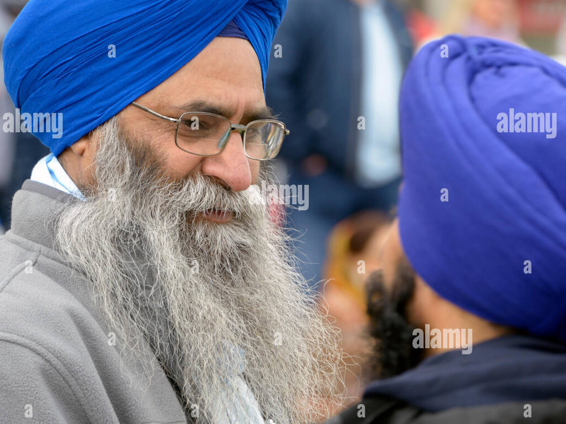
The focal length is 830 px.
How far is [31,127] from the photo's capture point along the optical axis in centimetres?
223

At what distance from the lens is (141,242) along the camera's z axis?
2.17 m

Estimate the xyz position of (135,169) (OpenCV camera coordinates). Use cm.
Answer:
(-39, -11, 219)

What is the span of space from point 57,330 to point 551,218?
1.03 meters

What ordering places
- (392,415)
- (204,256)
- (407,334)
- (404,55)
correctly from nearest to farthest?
(392,415)
(407,334)
(204,256)
(404,55)

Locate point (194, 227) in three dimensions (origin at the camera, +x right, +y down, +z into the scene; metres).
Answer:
(-0.24, 0.04, 2.27)

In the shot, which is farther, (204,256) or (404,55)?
(404,55)

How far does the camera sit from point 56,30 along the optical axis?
6.90ft

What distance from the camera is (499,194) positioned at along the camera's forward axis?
1.59 m

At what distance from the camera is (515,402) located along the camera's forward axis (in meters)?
1.49

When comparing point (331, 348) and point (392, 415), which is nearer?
point (392, 415)

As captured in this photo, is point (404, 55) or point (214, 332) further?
point (404, 55)

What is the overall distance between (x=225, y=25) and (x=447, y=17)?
416cm

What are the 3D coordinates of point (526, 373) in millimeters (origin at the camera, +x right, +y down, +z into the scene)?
(447, 297, 1520)

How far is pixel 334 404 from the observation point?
109 inches

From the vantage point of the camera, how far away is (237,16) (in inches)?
88.4

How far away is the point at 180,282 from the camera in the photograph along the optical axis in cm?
211

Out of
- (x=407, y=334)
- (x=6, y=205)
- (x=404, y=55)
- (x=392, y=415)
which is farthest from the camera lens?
(x=404, y=55)

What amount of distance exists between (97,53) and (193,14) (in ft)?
0.87

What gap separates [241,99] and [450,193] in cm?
80

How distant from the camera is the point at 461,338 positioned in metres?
1.69

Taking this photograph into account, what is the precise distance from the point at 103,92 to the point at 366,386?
3.29 ft

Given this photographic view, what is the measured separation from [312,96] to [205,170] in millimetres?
3020
